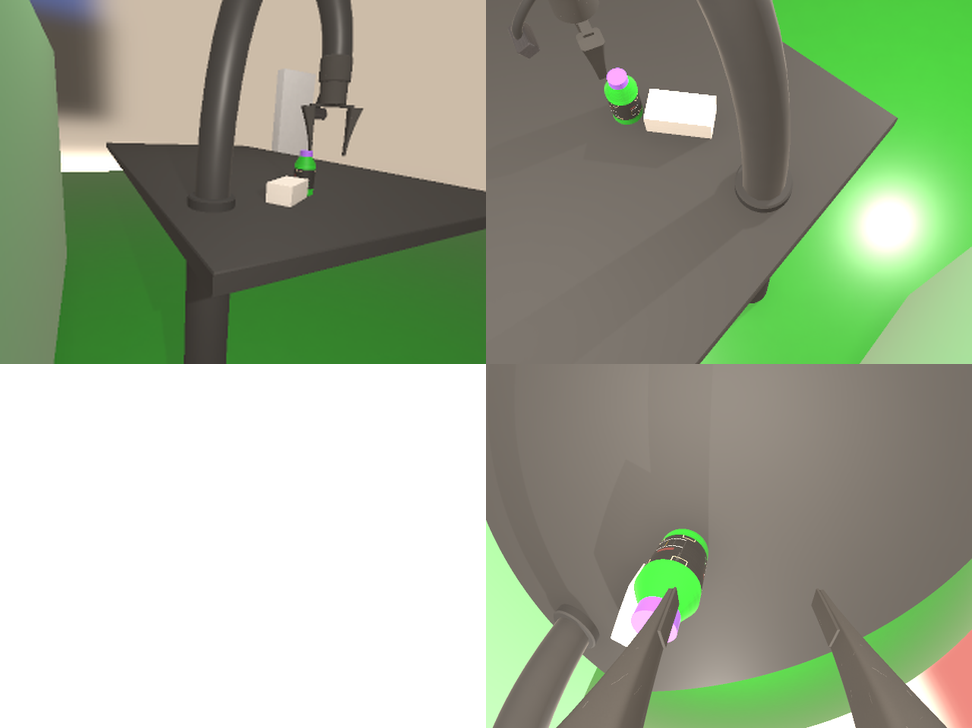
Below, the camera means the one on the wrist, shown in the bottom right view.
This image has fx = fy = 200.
**Question:** what depth is the bottle near [671, 572] at
Reply in plain English.
**Answer:** The estimated depth of the bottle near [671, 572] from the camera is 0.128 meters.

**Question:** By how much does the camera's distance to the spot at pixel [729, 681] exceed its distance to the spot at pixel [585, 641]? Reply in plain English.
**Answer:** Subtracting the depth of the spot at pixel [585, 641] from that of the spot at pixel [729, 681] gives 0.078 meters.

**Question:** closest to cam between the spot at pixel [728, 378] and the spot at pixel [825, 554]? Reply in plain English.
**Answer:** Of the spot at pixel [728, 378] and the spot at pixel [825, 554], the lower depth value goes to the spot at pixel [728, 378].

